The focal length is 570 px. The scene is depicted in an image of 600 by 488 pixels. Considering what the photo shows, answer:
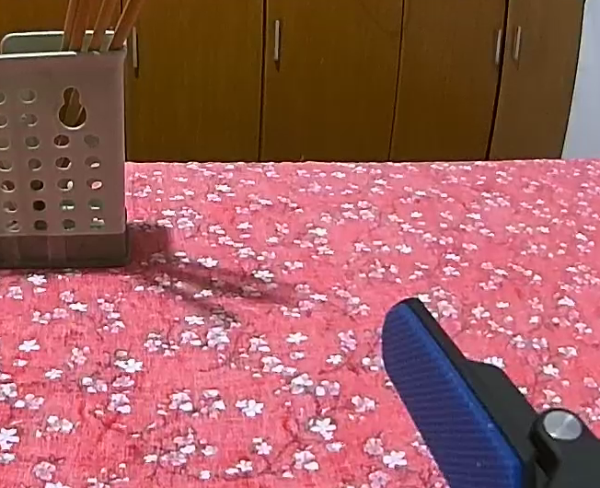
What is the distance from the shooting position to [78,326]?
30.0cm

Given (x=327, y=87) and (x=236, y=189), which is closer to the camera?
(x=236, y=189)

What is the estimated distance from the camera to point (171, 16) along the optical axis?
1343 mm

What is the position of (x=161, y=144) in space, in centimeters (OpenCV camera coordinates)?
(-38.0, -27.5, 151.7)

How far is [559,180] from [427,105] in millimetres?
1183

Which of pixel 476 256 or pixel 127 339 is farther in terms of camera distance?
pixel 476 256

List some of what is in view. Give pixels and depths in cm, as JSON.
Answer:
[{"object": "red floral tablecloth", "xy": [518, 266], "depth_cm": 40.6}]

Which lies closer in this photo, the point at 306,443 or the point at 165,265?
the point at 306,443

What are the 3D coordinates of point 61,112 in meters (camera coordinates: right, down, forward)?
(-0.135, -0.074, 0.298)

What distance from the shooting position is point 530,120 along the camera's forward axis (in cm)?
183.2

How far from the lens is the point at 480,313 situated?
35.2 centimetres

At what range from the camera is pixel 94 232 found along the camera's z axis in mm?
344

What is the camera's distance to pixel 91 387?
263 millimetres

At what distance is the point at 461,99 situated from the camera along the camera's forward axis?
5.619 ft

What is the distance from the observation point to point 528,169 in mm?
579

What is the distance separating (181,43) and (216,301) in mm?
1211

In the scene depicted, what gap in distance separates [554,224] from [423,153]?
4.395 ft

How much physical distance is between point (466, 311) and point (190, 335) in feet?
0.563
